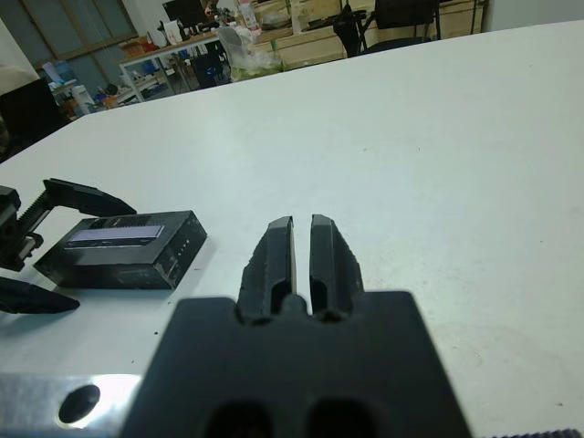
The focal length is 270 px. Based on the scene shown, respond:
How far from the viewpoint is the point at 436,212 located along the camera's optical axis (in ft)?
0.594

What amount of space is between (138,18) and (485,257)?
576.2 centimetres

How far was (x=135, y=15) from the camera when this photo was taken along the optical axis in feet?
13.248

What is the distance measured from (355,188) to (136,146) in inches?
15.82

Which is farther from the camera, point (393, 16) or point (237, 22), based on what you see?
point (237, 22)

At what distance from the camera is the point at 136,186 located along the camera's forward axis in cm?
32.6

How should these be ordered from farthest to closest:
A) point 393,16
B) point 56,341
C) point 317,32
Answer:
point 317,32 → point 393,16 → point 56,341

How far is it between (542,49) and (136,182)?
577mm

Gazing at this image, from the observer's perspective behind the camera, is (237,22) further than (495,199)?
Yes

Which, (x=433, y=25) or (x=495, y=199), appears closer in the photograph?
(x=495, y=199)

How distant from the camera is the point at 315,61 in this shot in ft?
7.697

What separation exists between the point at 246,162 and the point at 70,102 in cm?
433.9

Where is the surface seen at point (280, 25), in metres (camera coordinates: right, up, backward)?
(-0.197, 1.950, -2.510)

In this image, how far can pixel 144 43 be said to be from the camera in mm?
3214

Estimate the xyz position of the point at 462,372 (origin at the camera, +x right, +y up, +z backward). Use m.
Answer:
(0.066, -0.057, -0.110)

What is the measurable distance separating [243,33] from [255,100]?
2.421 m

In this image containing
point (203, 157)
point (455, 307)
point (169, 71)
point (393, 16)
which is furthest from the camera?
point (169, 71)

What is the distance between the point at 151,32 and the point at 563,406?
4.558m

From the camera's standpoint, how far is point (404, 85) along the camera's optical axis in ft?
1.219

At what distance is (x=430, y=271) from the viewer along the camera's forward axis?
0.488 ft

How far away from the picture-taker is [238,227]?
0.218m

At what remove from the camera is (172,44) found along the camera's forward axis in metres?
3.141

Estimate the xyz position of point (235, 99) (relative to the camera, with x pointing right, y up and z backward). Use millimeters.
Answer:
(-126, 258, -519)
